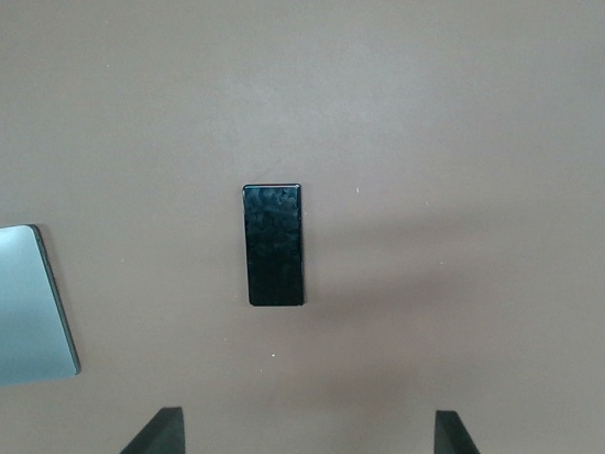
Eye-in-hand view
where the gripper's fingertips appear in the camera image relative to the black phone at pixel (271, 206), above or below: below
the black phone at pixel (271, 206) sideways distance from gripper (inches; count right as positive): -2.9
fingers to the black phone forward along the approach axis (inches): 15.2
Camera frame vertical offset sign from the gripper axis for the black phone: up
